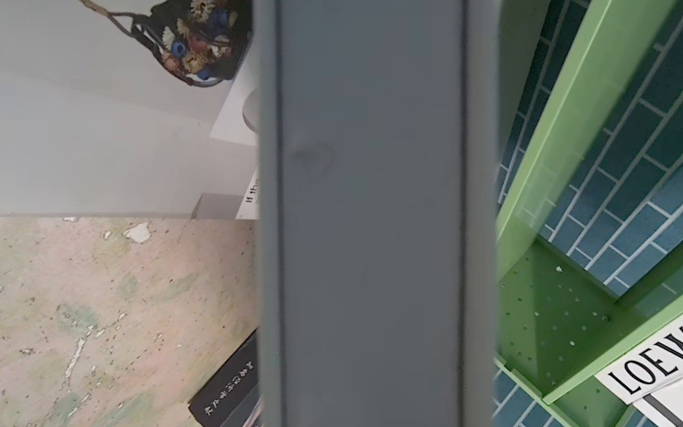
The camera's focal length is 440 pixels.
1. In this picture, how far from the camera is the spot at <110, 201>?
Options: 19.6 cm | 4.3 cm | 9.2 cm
19.6 cm
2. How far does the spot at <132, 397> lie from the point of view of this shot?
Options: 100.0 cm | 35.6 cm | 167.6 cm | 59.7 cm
35.6 cm
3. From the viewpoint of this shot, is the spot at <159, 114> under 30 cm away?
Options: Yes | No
Yes
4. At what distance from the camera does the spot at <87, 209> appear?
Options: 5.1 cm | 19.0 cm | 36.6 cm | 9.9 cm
19.0 cm
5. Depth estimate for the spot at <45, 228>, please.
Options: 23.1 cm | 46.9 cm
23.1 cm
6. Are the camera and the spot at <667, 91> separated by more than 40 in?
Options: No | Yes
No
